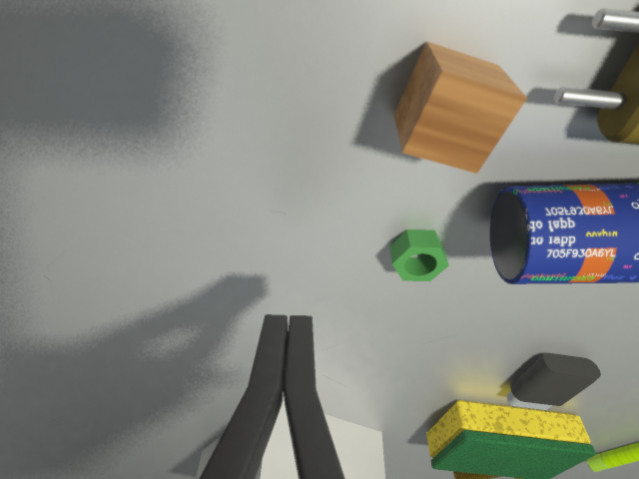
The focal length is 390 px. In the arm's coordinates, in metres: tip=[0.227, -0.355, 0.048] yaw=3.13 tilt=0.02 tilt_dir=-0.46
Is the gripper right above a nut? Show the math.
Nut: at (421, 263)
Spot straight below the gripper: (297, 252)
Gap right in the picture ~ 0.052 m
Gap up in the picture ~ 0.000 m
Picture right, in the arm's axes = (cos(yaw), sin(yaw)) = (cos(3.13), sin(3.13)) = (-1.000, 0.012)
Picture up, in the arm's axes = (-sin(yaw), cos(yaw)) = (-0.012, -1.000)
Move = gap right * picture right + gap up * picture up = 0.052 * (-1.000, 0.012) + 0.000 * (-0.012, -1.000) = (-0.052, 0.001) m
New position = tip + move = (0.227, -0.355) + (-0.052, 0.001) = (0.175, -0.354) m
Distance to move = sqrt((-0.052)**2 + 0.001**2) = 0.052 m
Lined up (within 0.02 m)? 0.052 >= 0.02, so no
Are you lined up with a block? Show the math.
Block: at (455, 108)
Spot straight below the gripper: (297, 252)
Gap right in the picture ~ 0.043 m
Gap up in the picture ~ 0.075 m
Picture right, in the arm's axes = (cos(yaw), sin(yaw)) = (cos(3.13), sin(3.13)) = (-1.000, 0.012)
Picture up, in the arm's axes = (-sin(yaw), cos(yaw)) = (-0.012, -1.000)
Move = gap right * picture right + gap up * picture up = 0.043 * (-1.000, 0.012) + 0.075 * (-0.012, -1.000) = (-0.044, -0.074) m
New position = tip + move = (0.227, -0.355) + (-0.044, -0.074) = (0.183, -0.429) m
Distance to move = sqrt((-0.044)**2 + (-0.074)**2) = 0.086 m
Lined up (within 0.02 m)? 0.086 >= 0.02, so no
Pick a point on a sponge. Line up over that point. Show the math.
Sponge: at (507, 441)
Spot straight below the gripper: (297, 252)
Gap right in the picture ~ 0.126 m
Gap up in the picture ~ -0.131 m
Picture right, in the arm's axes = (cos(yaw), sin(yaw)) = (cos(3.13), sin(3.13)) = (-1.000, 0.012)
Picture up, in the arm's axes = (-sin(yaw), cos(yaw)) = (-0.012, -1.000)
Move = gap right * picture right + gap up * picture up = 0.126 * (-1.000, 0.012) + (-0.131) * (-0.012, -1.000) = (-0.124, 0.133) m
New position = tip + move = (0.227, -0.355) + (-0.124, 0.133) = (0.103, -0.222) m
Distance to move = sqrt((-0.124)**2 + 0.133**2) = 0.182 m
Already lined up (within 0.02 m)? 0.182 >= 0.02, so no
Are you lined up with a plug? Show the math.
Plug: at (552, 381)
Spot straight below the gripper: (297, 252)
Gap right in the picture ~ 0.135 m
Gap up in the picture ~ -0.077 m
Picture right, in the arm's axes = (cos(yaw), sin(yaw)) = (cos(3.13), sin(3.13)) = (-1.000, 0.012)
Picture up, in the arm's axes = (-sin(yaw), cos(yaw)) = (-0.012, -1.000)
Move = gap right * picture right + gap up * picture up = 0.135 * (-1.000, 0.012) + (-0.077) * (-0.012, -1.000) = (-0.134, 0.079) m
New position = tip + move = (0.227, -0.355) + (-0.134, 0.079) = (0.093, -0.276) m
Distance to move = sqrt((-0.134)**2 + 0.079**2) = 0.156 m
Lined up (within 0.02 m)? 0.156 >= 0.02, so no
